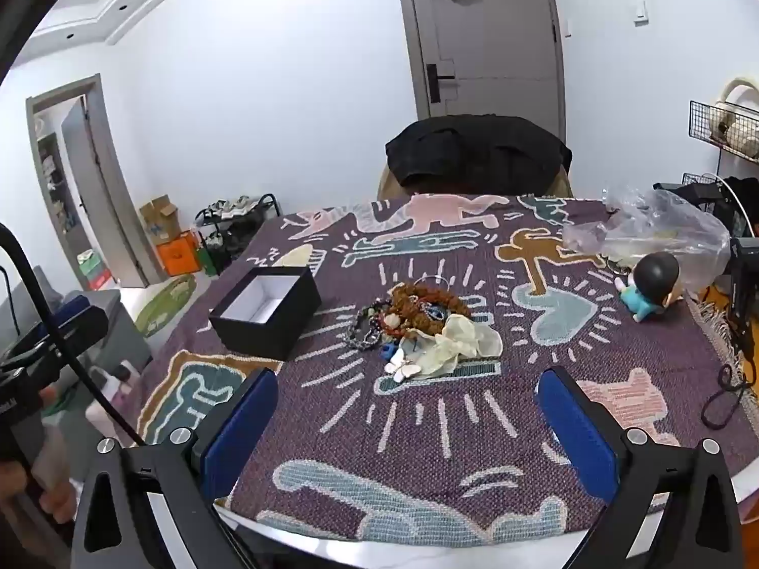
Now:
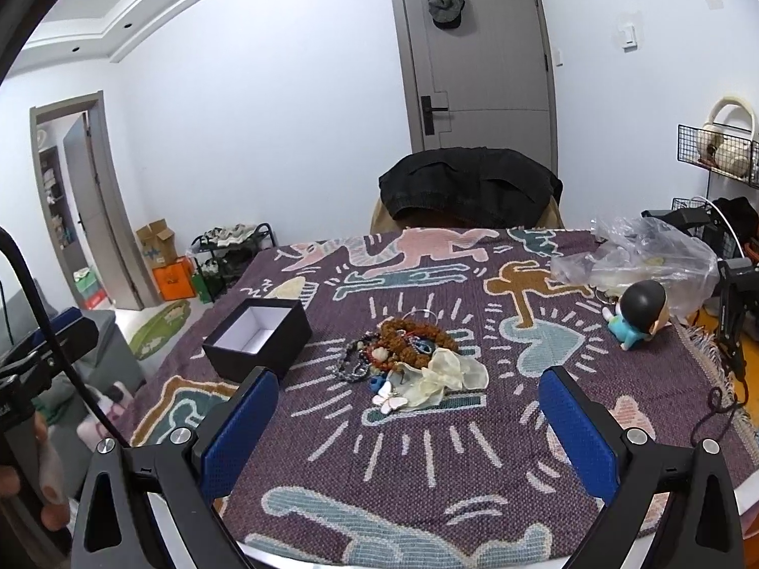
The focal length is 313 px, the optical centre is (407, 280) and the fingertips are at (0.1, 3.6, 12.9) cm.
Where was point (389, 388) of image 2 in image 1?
[402, 355]
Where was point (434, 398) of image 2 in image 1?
[448, 366]
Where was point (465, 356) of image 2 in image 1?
[479, 323]
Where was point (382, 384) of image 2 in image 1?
[395, 351]
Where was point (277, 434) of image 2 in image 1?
[287, 405]
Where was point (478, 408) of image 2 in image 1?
[492, 376]
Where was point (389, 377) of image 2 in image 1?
[401, 344]
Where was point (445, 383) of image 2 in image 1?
[459, 350]
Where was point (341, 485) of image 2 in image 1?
[354, 457]
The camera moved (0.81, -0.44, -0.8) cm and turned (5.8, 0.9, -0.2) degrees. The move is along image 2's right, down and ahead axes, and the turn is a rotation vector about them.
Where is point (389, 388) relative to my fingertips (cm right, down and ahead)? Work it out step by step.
In image 1: (402, 355)
Lens distortion: small
With the camera's turn undone = (402, 355) rotated by (-5.8, -0.9, 0.2) degrees = (397, 389)
Disparity in x = 397 - 389 = 8 px, too small to triangulate
Estimated depth ≈ 31.7 cm
Right of the camera ≈ -1.9 cm
Down from the camera ≈ 11.4 cm
Offset = (right, down, depth) - fingertips = (-1.9, 11.4, 31.7) - (0.1, 3.6, 12.9) = (-2.0, 7.8, 18.8) cm
Between the fingers? no
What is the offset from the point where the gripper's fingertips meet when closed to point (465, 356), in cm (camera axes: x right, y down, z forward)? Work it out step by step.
In image 1: (479, 323)
Lens distortion: too large to triangulate
Estimated depth ≈ 34.3 cm
Right of the camera ≈ 6.6 cm
Down from the camera ≈ 8.7 cm
Offset = (right, down, depth) - fingertips = (6.6, 8.7, 34.3) - (0.1, 3.6, 12.9) = (6.5, 5.1, 21.4) cm
Between the fingers? no
